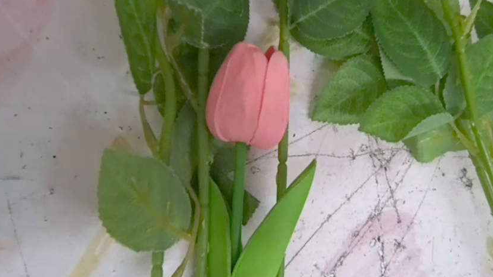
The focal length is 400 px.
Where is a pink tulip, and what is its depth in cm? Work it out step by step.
Pixel: (250, 98)
Endpoints: (211, 89), (290, 102)
Size in pixels = sqrt((290 - 211)**2 + (102 - 89)**2) = 80 px
Actual size ~ 3.6 cm
Depth = focal length * actual size / size in pixels = 400 * 3.6 / 80 = 18.0 cm
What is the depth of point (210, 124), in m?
0.174
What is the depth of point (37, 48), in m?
0.174
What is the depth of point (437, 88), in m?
0.226
